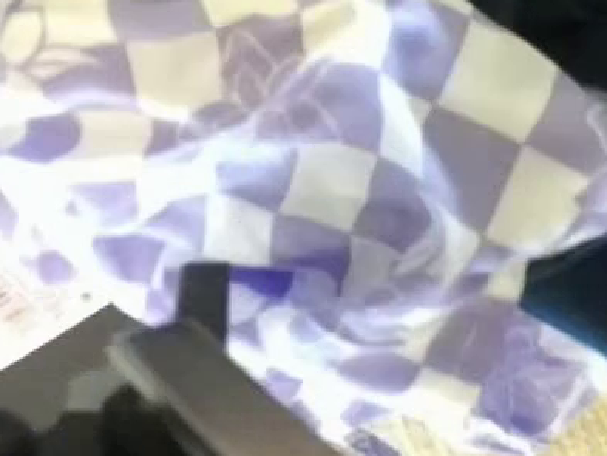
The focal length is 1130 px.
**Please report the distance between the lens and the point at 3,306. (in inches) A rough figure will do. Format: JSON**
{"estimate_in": 14}

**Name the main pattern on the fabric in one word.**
checkered

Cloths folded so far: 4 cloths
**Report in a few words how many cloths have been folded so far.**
4 cloths

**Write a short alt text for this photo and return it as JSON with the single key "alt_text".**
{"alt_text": "Close-up of a rumpled purple and white checkered cloth with dark gripper parts in the foreground"}

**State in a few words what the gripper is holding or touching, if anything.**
apparently a checkered cloth

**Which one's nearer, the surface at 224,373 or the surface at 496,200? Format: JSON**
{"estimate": "surface at 224,373"}

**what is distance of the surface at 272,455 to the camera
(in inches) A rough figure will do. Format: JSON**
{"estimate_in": 4}

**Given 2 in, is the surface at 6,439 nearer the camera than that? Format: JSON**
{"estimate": false}

